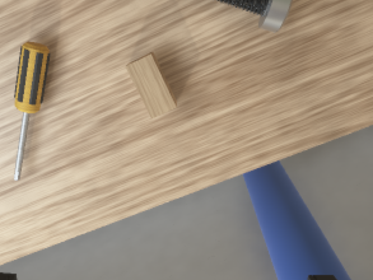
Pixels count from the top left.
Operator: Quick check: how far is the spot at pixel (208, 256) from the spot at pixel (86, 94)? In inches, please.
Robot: around 24.6 in
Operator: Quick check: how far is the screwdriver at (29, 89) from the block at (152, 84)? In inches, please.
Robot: around 4.5 in
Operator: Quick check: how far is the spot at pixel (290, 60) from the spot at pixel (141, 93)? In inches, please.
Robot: around 5.7 in
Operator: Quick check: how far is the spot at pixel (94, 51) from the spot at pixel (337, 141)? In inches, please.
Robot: around 38.4 in
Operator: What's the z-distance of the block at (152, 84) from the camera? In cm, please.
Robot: around 38.5 cm
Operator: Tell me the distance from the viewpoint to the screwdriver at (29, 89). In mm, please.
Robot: around 386 mm
